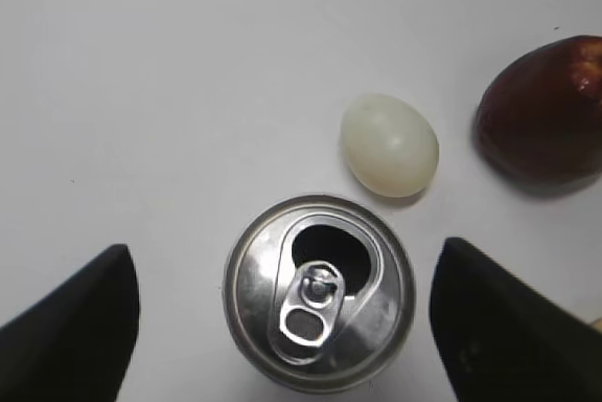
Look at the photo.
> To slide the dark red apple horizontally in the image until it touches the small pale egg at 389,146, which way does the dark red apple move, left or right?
Left.
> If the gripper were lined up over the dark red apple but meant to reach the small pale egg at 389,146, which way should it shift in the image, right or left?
Left.
